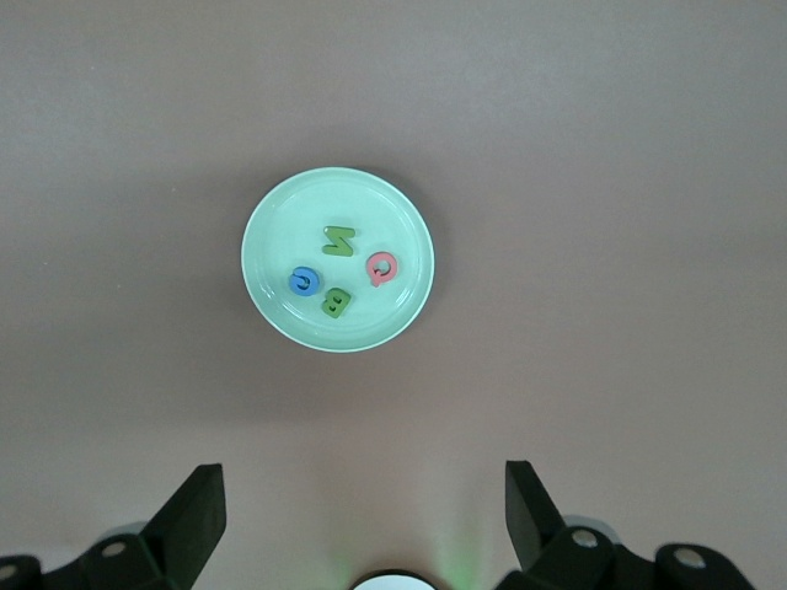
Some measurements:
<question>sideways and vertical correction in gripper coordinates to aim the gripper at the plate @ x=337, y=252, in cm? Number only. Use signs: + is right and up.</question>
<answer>-4.8, 6.7</answer>
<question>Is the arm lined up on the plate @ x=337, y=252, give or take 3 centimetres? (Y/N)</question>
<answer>N</answer>
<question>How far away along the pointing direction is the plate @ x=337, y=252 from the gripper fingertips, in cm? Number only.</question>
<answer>35.1</answer>
